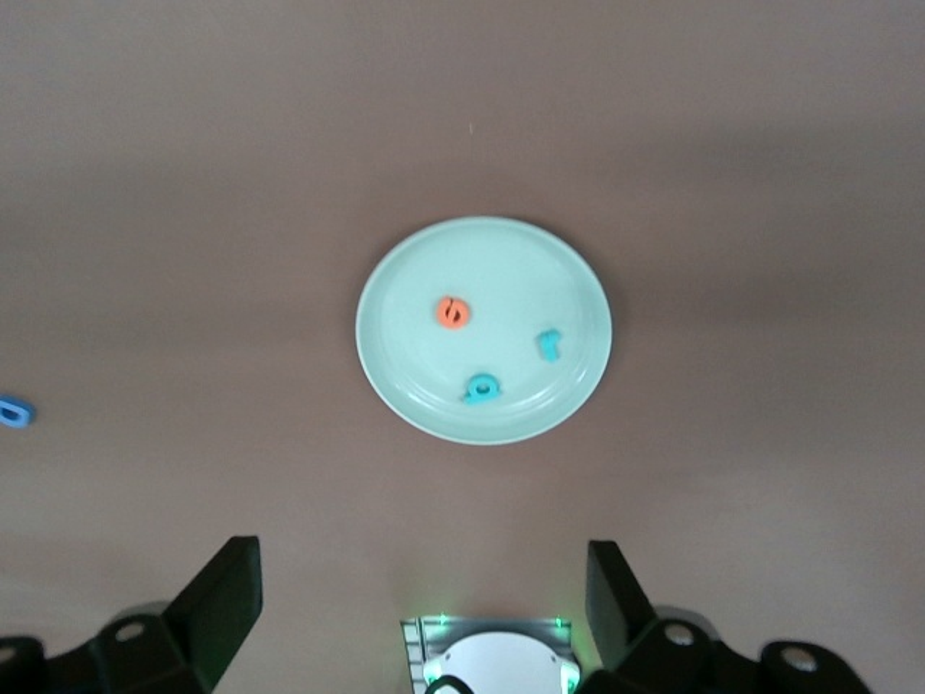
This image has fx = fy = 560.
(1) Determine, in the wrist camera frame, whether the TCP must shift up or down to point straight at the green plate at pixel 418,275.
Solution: up
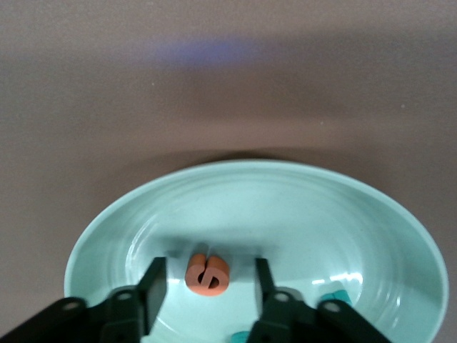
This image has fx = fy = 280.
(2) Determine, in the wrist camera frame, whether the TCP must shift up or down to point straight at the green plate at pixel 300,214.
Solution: up
